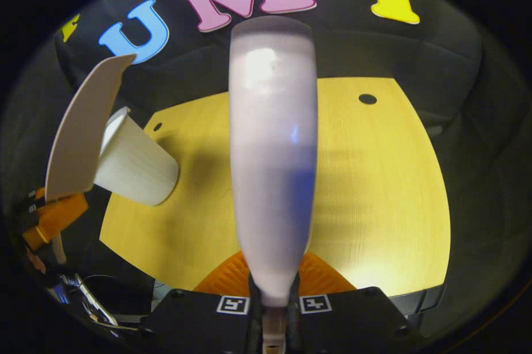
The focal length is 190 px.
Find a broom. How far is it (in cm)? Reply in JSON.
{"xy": [272, 162], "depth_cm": 7.7}
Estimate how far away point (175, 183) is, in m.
0.451
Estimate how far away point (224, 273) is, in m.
0.100
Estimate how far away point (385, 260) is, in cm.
23.7
